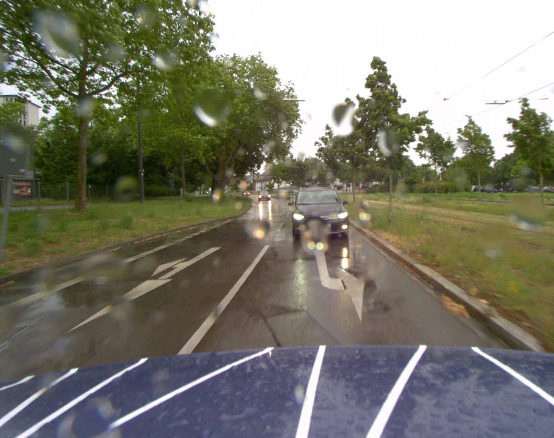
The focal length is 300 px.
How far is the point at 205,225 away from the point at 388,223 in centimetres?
896

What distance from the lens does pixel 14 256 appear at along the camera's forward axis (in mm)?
8157

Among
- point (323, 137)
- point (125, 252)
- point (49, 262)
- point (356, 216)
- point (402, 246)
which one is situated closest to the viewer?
point (402, 246)

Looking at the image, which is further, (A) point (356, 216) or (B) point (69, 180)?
(B) point (69, 180)

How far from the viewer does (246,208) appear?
83.9 ft

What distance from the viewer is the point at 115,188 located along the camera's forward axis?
31.4 metres

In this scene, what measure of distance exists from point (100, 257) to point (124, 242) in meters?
1.62

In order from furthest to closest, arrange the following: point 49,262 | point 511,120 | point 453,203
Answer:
point 453,203 > point 511,120 > point 49,262

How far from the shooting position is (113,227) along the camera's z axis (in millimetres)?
12032

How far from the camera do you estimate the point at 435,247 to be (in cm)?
625

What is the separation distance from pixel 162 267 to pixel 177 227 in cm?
666

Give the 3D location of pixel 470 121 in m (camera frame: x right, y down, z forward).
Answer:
(13.85, -6.94, 18.88)

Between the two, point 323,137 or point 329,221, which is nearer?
point 329,221

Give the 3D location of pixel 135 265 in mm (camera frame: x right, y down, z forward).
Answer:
(-3250, 1081, 7816)

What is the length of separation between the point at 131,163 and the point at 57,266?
91.9 ft

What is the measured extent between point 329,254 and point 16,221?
11.6 metres

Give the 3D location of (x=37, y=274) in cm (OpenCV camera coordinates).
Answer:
(-492, 112, 726)

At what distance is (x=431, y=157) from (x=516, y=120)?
10418 millimetres

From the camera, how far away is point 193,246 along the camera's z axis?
32.6ft

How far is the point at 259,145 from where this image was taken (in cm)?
4066

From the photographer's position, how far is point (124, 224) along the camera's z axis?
476 inches

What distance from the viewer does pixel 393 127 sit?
1056 cm

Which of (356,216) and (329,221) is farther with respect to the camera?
(356,216)
